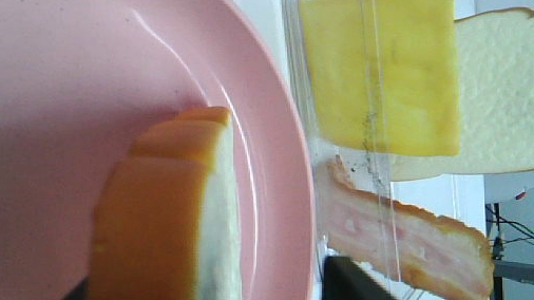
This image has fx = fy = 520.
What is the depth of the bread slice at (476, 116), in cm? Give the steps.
True size ~ 9.9 cm
Edges: (476, 16), (476, 172)
Size in the image = 172 - 16 = 156 px
Distance from the camera = focal length * true size / size in the image = 520 * 9.9 / 156 = 33.0 cm
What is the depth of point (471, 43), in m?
0.324
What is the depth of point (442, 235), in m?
0.252
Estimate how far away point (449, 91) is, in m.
0.236
